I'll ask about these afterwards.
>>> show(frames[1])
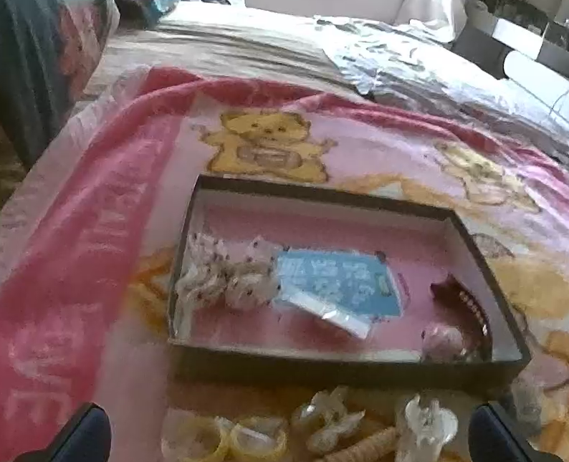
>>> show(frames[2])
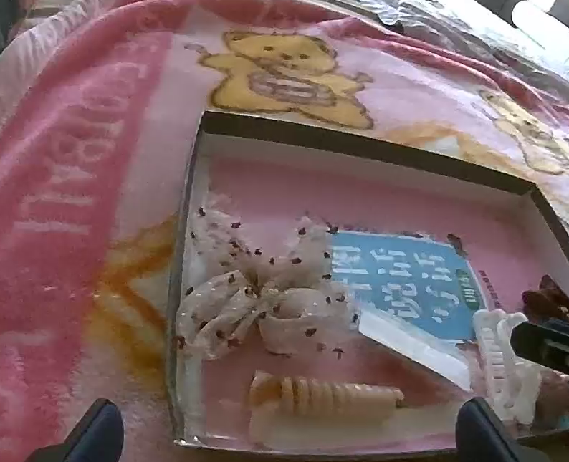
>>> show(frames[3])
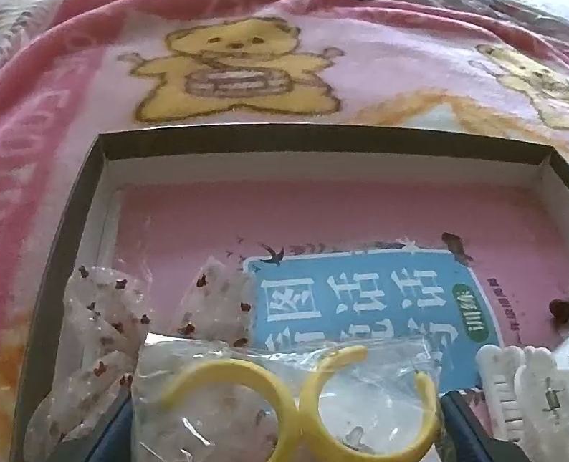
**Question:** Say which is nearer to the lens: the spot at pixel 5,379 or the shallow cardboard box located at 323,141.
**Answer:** The spot at pixel 5,379.

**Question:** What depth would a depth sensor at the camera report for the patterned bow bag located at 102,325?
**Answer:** 15.8 cm.

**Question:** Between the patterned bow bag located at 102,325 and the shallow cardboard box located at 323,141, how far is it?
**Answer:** 16.1 cm.

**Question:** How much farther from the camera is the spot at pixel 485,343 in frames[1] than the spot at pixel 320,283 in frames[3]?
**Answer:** 14.8 cm.

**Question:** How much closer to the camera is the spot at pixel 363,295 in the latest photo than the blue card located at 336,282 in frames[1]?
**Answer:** 20.4 cm.

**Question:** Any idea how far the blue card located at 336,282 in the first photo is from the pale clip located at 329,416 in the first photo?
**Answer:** 15.9 cm.

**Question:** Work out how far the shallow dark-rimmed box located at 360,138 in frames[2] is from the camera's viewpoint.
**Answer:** 32.5 cm.

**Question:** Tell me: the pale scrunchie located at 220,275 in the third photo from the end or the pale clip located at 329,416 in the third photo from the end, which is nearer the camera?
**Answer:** The pale clip.

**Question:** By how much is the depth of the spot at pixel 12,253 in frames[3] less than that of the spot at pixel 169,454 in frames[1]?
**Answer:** 3.4 cm.

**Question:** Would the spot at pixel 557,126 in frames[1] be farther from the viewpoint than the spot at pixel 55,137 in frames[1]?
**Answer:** Yes.

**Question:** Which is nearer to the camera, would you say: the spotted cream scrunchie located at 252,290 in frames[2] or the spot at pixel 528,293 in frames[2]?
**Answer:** The spotted cream scrunchie located at 252,290 in frames[2].

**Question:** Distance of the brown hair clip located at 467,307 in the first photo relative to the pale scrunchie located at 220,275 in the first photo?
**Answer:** 23.0 cm.

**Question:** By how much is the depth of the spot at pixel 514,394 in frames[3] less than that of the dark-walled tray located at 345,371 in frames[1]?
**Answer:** 15.6 cm.

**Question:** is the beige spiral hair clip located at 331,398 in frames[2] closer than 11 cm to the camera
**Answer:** No.

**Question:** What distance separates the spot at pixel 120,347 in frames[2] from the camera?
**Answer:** 20.1 cm.

